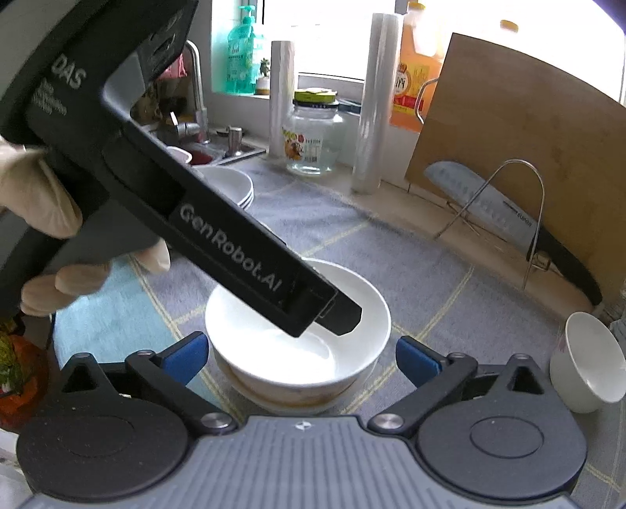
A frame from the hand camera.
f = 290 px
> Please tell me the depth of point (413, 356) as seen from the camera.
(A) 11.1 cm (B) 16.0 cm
(A) 11.1 cm
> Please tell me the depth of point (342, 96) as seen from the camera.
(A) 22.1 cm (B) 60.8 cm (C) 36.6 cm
(B) 60.8 cm
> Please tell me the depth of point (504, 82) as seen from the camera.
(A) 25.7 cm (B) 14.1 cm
(A) 25.7 cm
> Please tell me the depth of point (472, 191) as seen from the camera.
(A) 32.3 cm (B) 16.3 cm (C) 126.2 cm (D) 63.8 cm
(A) 32.3 cm
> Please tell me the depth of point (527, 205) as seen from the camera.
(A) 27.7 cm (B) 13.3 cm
(A) 27.7 cm
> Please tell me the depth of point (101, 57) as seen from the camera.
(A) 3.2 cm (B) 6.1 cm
(B) 6.1 cm
